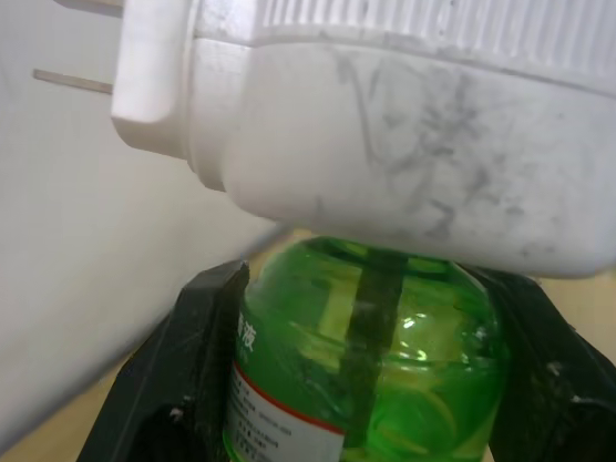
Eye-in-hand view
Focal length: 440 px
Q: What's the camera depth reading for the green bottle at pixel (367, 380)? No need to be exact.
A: 59 mm
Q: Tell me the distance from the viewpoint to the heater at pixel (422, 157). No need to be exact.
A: 51 mm
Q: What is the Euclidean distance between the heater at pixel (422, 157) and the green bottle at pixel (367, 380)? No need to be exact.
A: 30 mm
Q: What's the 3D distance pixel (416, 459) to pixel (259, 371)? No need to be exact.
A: 25 mm
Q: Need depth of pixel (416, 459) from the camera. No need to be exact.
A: 61 mm
